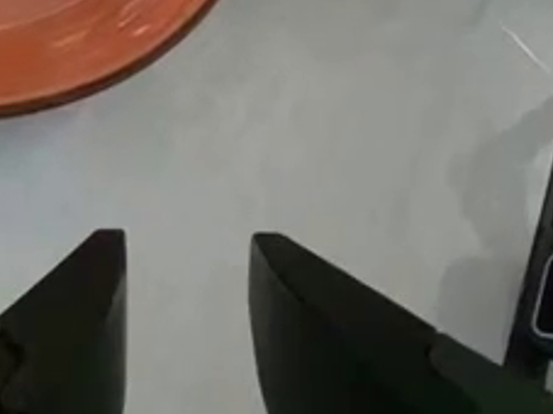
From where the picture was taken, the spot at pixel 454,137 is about 378 mm away.
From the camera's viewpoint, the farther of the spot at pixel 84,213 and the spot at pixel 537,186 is the spot at pixel 537,186.
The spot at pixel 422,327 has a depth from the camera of 81 mm.
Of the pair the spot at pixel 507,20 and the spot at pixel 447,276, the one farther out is the spot at pixel 507,20.
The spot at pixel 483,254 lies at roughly 379 mm from the camera.
